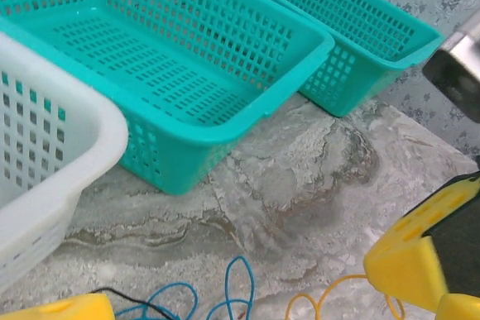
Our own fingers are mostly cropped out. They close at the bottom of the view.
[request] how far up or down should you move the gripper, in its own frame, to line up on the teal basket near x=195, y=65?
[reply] The gripper should go 1.5 inches up.
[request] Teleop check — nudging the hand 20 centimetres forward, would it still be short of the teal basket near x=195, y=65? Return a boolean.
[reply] True
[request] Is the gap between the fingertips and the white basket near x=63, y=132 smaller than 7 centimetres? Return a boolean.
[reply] False
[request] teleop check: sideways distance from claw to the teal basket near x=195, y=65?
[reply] 3.9 inches left, approximately.
